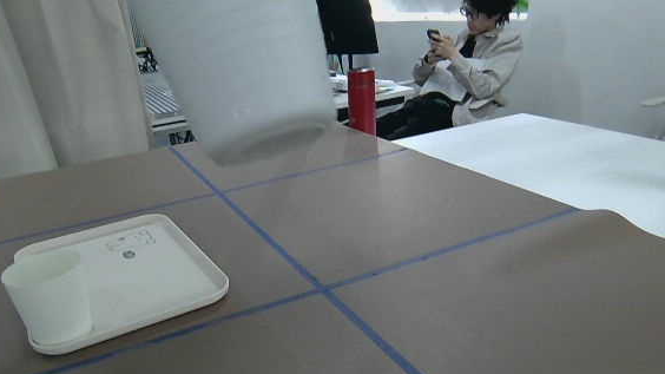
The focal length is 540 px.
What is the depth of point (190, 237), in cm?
79.4
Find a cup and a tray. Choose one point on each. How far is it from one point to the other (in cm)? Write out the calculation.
Cup: at (45, 284), depth ≈ 52.0 cm
Tray: at (147, 273), depth ≈ 70.2 cm
Offset across the image ≈ 5.1 cm
Depth offset = 70.2 - 52.0 = 18.2 cm
Straight-line distance = √(offset across the image² + depth offset²) = √(5.1² + 18.2²) = 18.9 cm
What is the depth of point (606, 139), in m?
1.348
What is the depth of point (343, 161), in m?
1.055
